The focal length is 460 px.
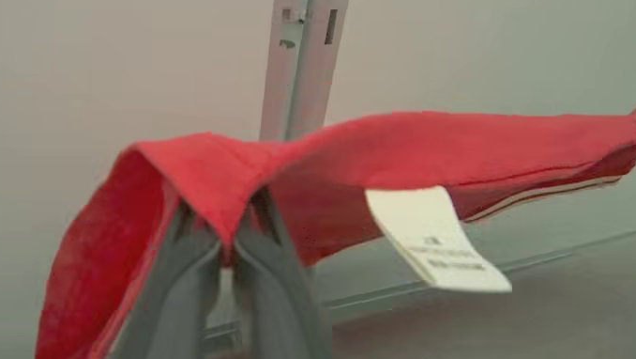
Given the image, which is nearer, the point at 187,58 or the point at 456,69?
the point at 187,58

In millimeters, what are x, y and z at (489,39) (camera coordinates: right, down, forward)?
(182, -153, 540)

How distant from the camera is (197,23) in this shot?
37.8cm

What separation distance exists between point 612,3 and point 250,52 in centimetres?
45.1

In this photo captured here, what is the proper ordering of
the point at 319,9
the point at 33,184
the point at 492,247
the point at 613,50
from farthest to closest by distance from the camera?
1. the point at 492,247
2. the point at 613,50
3. the point at 319,9
4. the point at 33,184

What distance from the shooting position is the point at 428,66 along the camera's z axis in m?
0.52

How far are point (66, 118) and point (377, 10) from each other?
0.31 metres

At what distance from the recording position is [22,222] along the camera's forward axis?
384mm

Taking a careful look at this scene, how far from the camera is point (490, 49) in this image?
54.7cm

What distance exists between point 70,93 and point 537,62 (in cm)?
52.2

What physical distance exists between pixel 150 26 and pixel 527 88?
456 millimetres

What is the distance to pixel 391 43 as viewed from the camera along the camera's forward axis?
1.593ft

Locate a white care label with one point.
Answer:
[436, 241]

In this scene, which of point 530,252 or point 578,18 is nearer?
point 578,18

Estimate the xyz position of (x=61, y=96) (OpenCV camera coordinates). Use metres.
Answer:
(-0.216, -0.070, 0.349)

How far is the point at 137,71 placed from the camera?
0.37m

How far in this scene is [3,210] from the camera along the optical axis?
370 millimetres

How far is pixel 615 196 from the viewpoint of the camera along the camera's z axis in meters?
0.81

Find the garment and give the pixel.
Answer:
(436, 157)
